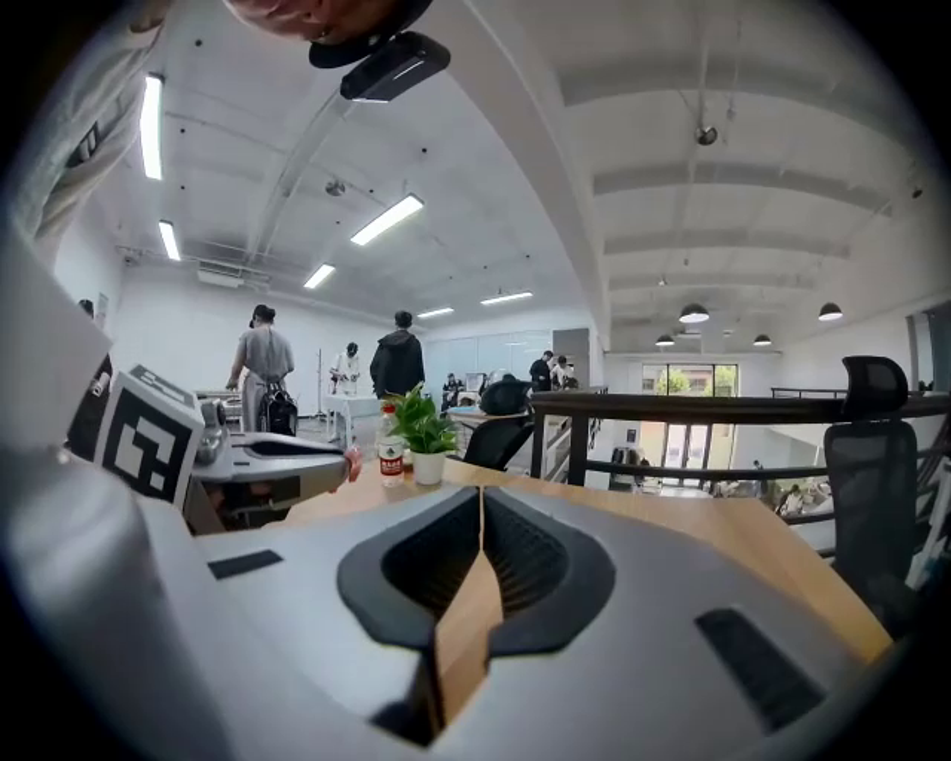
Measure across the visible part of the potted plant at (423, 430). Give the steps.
True size ≈ 24.0 cm
Endpoints: (408, 394), (442, 471)
Size in pixels = √((442 - 408)² + (471 - 394)²) = 84 px
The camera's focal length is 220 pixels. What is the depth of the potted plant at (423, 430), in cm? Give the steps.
Depth = focal length × true size / size in pixels = 220 × 24.0 / 84 = 62.9 cm
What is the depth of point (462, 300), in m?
6.600
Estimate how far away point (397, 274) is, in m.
5.145
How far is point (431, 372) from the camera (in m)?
6.631
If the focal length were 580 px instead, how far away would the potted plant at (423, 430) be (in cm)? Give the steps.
Depth = focal length × true size / size in pixels = 580 × 24.0 / 84 = 165.7 cm
